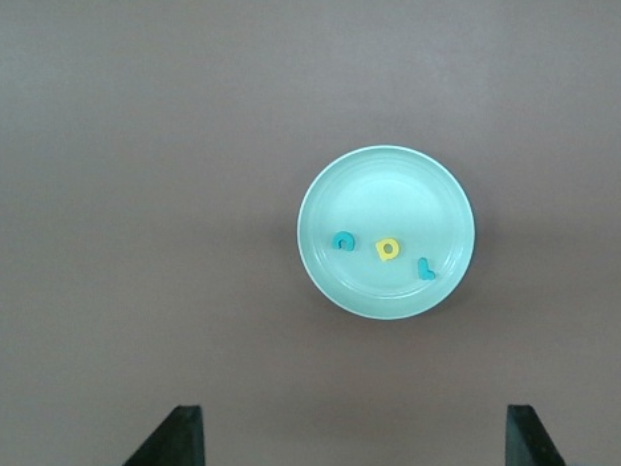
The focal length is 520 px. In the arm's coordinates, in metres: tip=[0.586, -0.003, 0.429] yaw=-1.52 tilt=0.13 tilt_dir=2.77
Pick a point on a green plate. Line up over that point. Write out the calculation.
Green plate: pixel (385, 182)
Where the gripper would land: (399, 199)
Offset right in the image ≈ -0.015 m
Offset up in the image ≈ 0.020 m
Image right, in the arm's axes = (cos(yaw), sin(yaw)) = (cos(-1.52), sin(-1.52)) = (0.051, -0.999)
Image up, in the arm's axes = (-sin(yaw), cos(yaw)) = (0.999, 0.051)
Move = offset right × image right + offset up × image up = -0.015 × (0.051, -0.999) + 0.020 × (0.999, 0.051) = (0.019, 0.016) m
New position = tip + move = (0.586, -0.003) + (0.019, 0.016) = (0.605, 0.013) m
Length of the move = √(0.019² + 0.016²) = 0.025 m
Lined up already (within 0.02 m)? 0.025 ≥ 0.02, so no
